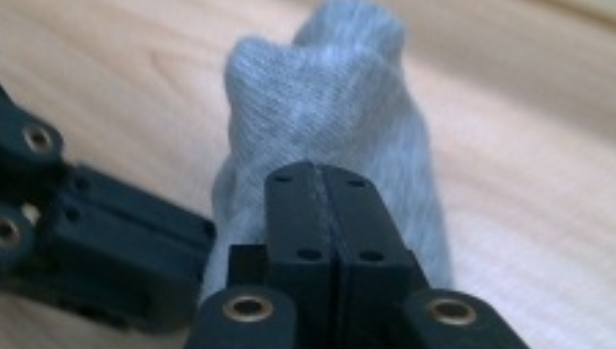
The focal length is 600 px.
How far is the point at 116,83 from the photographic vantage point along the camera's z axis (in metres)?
0.174

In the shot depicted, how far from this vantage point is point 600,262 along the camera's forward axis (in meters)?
0.138

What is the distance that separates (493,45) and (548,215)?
0.058 metres

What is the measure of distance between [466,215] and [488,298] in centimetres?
2.1

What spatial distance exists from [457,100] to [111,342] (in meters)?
0.109

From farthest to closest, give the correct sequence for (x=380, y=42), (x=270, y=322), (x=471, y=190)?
1. (x=471, y=190)
2. (x=380, y=42)
3. (x=270, y=322)

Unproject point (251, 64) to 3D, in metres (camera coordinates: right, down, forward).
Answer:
(-0.009, -0.016, 0.090)

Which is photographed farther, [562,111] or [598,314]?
[562,111]

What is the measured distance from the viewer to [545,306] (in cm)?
13.2

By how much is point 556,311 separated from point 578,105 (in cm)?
6.1

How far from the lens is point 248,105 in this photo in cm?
9.1

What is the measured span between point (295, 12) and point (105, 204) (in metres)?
0.102

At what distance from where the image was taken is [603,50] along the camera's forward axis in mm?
177

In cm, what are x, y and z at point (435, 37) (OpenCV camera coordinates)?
(3.7, -4.1, 18.2)

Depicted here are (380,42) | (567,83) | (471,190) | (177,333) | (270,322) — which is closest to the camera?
(270,322)

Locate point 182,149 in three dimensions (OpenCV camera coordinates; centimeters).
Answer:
(-3.4, -0.7, 15.9)

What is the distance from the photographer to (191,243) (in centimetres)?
11.9

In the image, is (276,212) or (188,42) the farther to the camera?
(188,42)

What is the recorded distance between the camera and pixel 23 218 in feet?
0.318

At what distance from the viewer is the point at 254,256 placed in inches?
3.38

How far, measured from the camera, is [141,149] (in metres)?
0.159

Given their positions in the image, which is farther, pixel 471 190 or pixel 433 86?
pixel 433 86

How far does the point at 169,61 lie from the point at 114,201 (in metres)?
0.076
